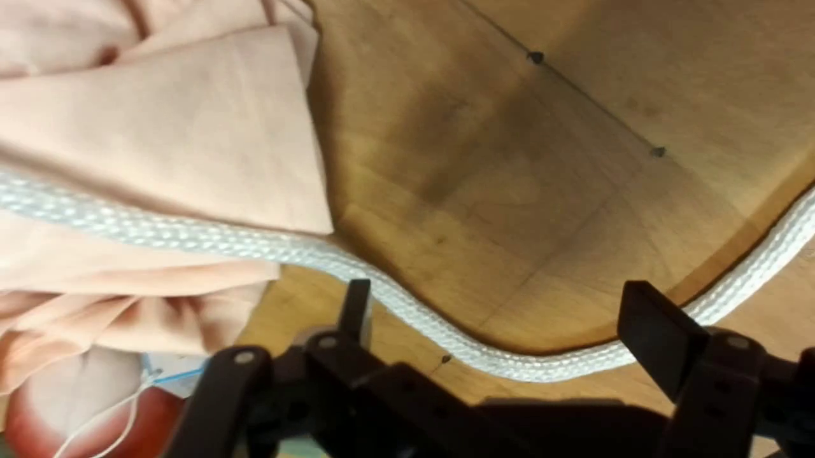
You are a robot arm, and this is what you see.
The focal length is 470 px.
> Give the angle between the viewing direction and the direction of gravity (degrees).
33
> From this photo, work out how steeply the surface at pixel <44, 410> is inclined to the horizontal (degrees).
38
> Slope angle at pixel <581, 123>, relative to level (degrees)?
0
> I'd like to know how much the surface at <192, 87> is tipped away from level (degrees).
19
